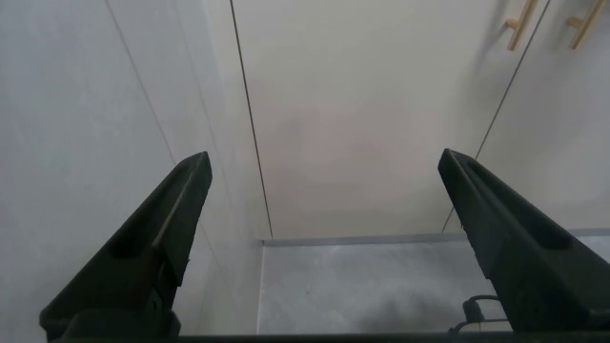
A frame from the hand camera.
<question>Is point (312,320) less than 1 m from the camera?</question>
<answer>yes</answer>
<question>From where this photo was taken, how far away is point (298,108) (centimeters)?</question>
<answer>50.2</answer>
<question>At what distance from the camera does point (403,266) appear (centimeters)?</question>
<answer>73.2</answer>
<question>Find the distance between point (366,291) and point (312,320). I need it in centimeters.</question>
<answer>13.9</answer>
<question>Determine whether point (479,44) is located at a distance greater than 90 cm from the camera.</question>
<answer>no</answer>
